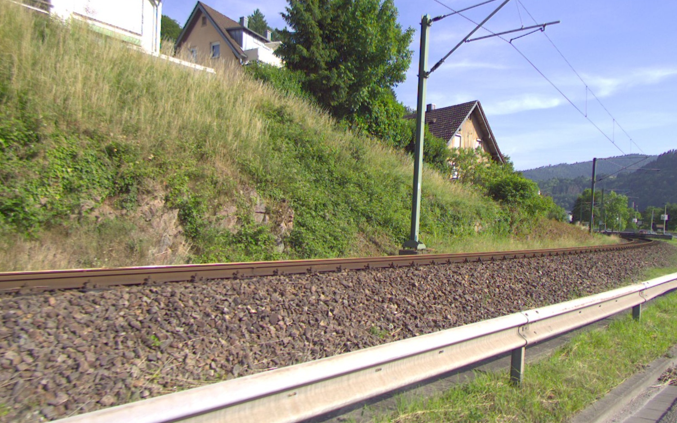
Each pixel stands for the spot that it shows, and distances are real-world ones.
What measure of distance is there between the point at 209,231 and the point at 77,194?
295 centimetres

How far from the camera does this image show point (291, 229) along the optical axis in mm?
12188

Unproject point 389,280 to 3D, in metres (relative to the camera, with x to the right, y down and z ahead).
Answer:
(0.72, 0.94, 6.30)

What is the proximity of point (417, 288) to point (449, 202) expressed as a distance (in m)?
18.7

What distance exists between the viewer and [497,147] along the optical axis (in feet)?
137

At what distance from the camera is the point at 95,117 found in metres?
9.56

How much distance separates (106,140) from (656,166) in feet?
145

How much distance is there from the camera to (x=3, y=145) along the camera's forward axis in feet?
25.7

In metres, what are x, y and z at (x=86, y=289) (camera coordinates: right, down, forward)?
(-2.44, 0.72, 4.27)

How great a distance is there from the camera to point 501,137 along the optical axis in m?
42.5

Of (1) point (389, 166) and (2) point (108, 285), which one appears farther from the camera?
(1) point (389, 166)

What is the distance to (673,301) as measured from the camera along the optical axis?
8.24m

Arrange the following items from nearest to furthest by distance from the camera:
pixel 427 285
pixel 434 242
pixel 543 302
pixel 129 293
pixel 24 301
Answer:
pixel 24 301 < pixel 129 293 < pixel 427 285 < pixel 543 302 < pixel 434 242

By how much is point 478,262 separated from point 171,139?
24.6ft

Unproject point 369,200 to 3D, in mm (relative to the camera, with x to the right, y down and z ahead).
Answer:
(1238, -404, 17833)

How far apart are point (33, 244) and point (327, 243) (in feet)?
24.5

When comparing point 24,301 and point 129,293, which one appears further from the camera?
point 129,293

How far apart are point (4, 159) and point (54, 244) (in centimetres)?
163

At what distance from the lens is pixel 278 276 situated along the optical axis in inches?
214

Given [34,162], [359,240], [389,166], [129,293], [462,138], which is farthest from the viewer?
[462,138]

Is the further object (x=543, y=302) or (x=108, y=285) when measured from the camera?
(x=543, y=302)

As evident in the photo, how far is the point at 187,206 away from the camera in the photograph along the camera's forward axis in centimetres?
1050

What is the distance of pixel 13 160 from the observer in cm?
813
